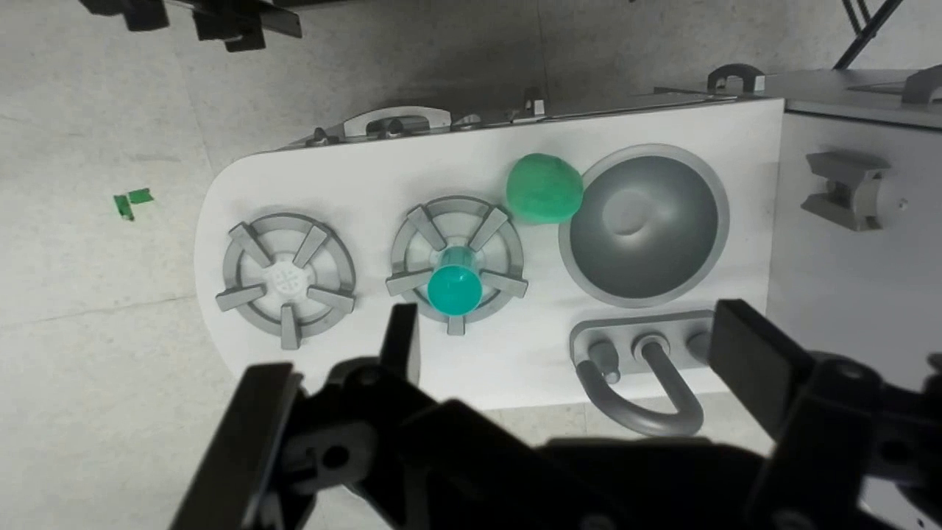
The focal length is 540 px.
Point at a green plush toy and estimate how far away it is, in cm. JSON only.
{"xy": [545, 188], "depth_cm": 49.2}
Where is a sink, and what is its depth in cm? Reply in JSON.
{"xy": [658, 235], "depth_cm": 55.0}
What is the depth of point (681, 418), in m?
0.377
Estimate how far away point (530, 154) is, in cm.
51.1
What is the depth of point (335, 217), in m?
0.553
